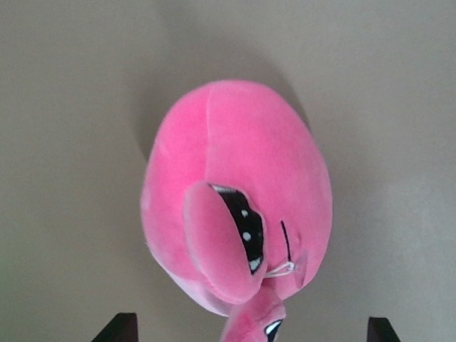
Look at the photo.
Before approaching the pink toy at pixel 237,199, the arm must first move 0.4 inches left and 2.3 inches up.
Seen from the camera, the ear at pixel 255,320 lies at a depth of 8.2 inches.
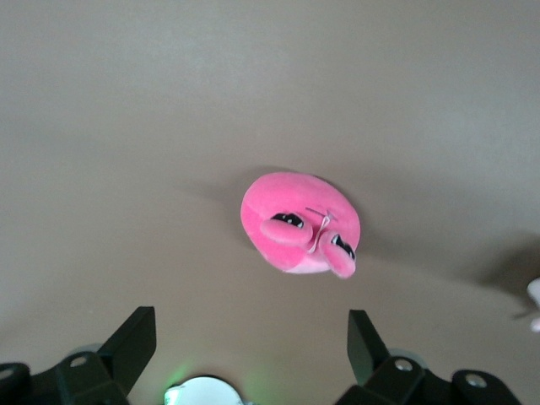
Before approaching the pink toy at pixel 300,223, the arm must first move 1.7 inches right and 0.9 inches up.
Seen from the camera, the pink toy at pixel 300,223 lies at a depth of 15.4 inches.
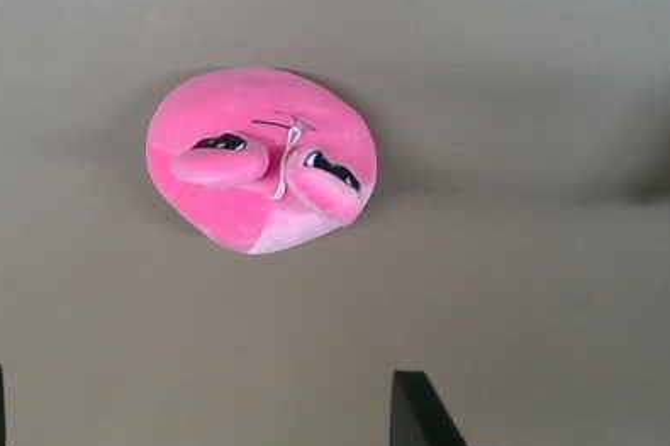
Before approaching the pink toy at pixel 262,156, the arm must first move 1.0 inches right and 1.7 inches up.
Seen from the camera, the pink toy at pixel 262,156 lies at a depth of 16.7 inches.
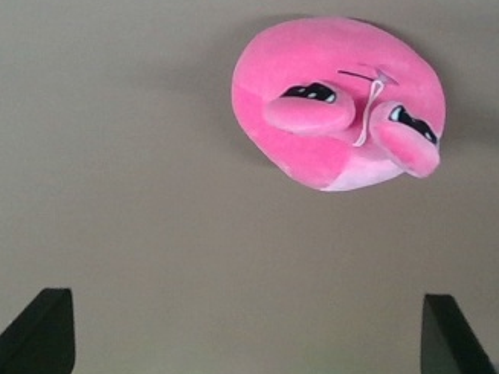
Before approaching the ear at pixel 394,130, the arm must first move 3.3 inches right and 1.0 inches up.
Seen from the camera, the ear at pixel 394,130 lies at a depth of 16.0 inches.
